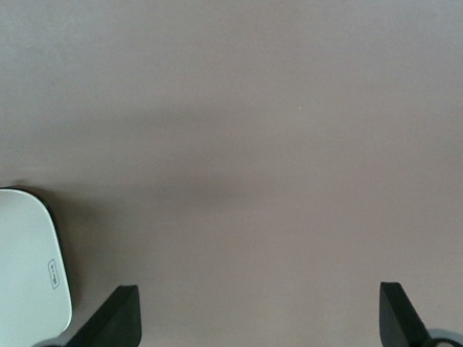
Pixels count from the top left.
[request] How big is the gap between the gripper tips and the white appliance at 3,274?
[A] 8.0 in [B] 3.7 in [C] 17.2 in [D] 1.7 in
[reply] C
